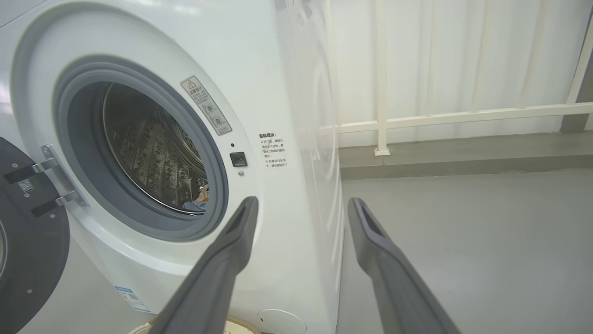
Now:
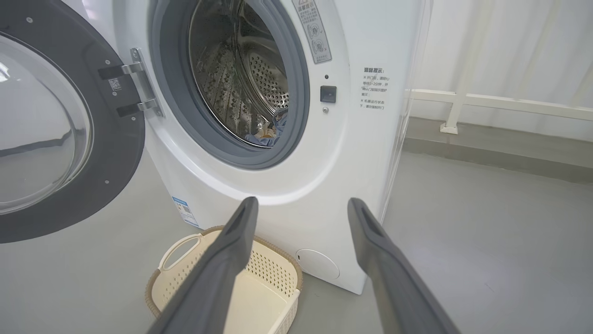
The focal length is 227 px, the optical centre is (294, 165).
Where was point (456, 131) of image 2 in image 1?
[388, 152]
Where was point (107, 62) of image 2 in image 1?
[14, 165]
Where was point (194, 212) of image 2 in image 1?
[141, 297]
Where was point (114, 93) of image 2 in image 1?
[26, 195]
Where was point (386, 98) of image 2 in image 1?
[286, 156]
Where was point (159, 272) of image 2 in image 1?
out of view
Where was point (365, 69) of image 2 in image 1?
[260, 136]
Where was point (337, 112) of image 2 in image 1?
[251, 173]
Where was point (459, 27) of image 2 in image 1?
[365, 66]
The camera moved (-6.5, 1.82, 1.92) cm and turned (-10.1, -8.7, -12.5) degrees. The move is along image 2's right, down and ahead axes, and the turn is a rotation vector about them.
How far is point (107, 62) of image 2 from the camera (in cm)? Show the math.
Match in image 1: (14, 165)
Lens distortion: too large to triangulate
Estimated depth: about 39.1 cm
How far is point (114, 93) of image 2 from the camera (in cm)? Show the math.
Match in image 1: (26, 195)
Lens distortion: too large to triangulate
Estimated depth: about 41.3 cm
